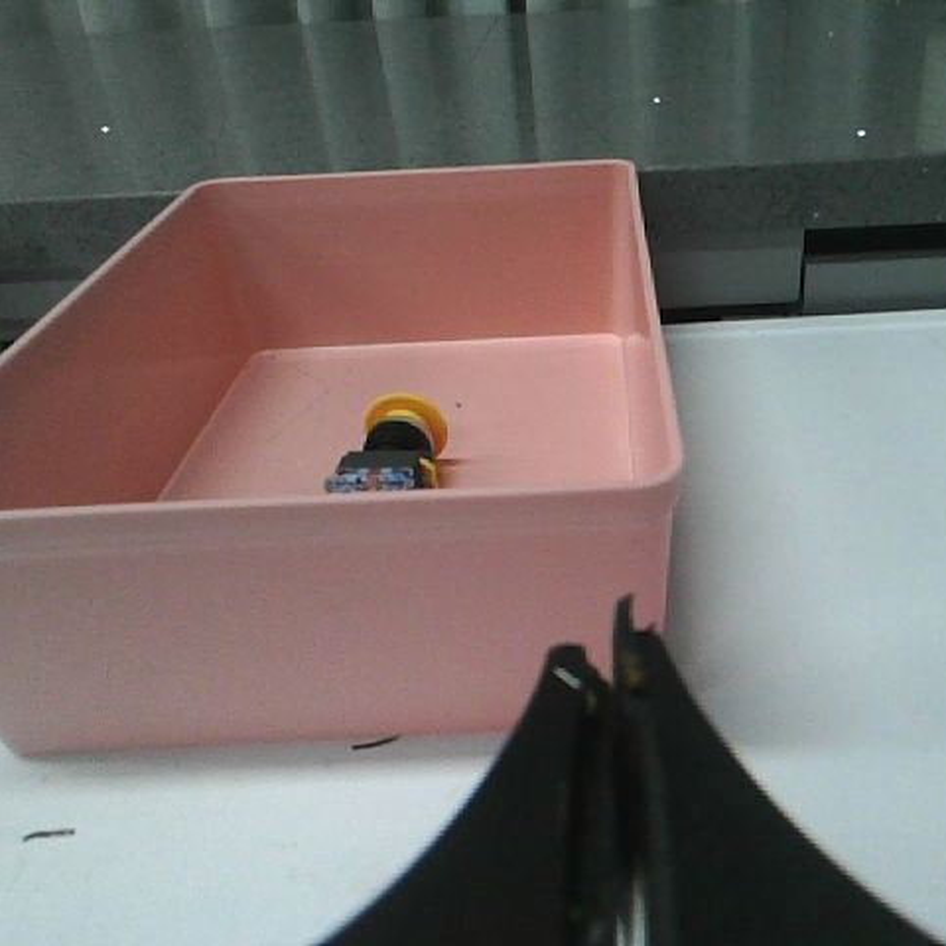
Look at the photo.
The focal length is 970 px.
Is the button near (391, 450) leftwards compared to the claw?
Yes
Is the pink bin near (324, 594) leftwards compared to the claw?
Yes
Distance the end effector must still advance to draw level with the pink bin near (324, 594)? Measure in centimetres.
15.2 centimetres
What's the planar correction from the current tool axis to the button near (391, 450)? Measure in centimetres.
Left 9.0 centimetres and down 7.4 centimetres
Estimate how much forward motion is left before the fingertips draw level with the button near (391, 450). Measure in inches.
11.4 inches
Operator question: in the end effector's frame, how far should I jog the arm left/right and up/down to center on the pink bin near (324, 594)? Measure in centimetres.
Left 8.2 centimetres and down 6.8 centimetres
